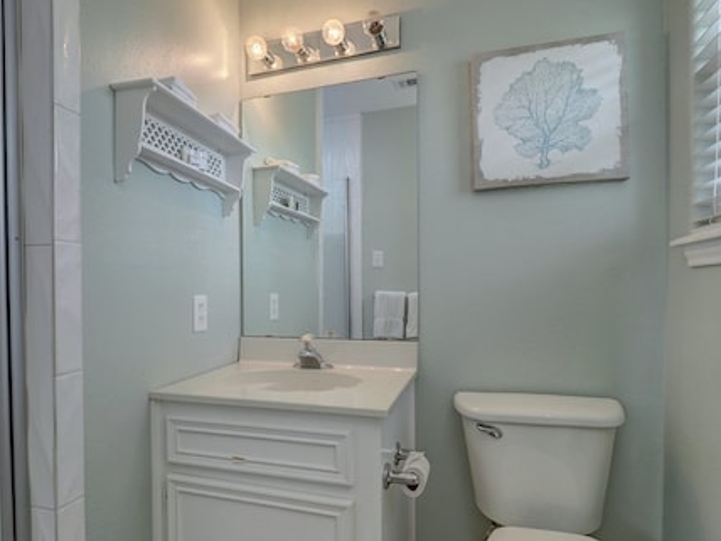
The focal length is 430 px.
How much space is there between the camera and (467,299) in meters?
1.55

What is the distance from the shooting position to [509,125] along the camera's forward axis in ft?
5.05

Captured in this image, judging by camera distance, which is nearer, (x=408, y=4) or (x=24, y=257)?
(x=24, y=257)

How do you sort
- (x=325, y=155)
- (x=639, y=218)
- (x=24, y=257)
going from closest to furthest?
(x=24, y=257) < (x=639, y=218) < (x=325, y=155)

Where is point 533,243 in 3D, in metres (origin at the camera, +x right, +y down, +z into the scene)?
(0.56, -0.08, 1.51)

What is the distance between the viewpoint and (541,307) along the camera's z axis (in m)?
1.50

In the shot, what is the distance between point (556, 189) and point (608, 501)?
102 cm

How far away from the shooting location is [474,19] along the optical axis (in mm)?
1614

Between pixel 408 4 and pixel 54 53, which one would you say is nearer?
pixel 54 53

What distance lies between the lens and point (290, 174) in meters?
1.75

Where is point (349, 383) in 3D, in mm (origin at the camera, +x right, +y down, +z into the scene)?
(-45, 384, 1426)

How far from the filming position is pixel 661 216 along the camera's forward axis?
57.1 inches

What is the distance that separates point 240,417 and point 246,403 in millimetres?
55

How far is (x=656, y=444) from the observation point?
141 centimetres

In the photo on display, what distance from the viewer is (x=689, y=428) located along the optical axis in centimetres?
125

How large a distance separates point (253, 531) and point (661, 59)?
1.84 metres

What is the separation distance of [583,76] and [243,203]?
1.26m

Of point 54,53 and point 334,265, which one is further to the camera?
point 334,265

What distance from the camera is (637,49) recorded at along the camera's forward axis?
4.90 feet

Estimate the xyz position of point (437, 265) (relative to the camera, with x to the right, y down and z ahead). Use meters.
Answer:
(0.26, -0.01, 1.58)

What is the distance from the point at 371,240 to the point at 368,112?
1.59ft

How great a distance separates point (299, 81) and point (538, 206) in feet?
3.36

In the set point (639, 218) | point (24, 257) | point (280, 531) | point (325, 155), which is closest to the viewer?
point (24, 257)
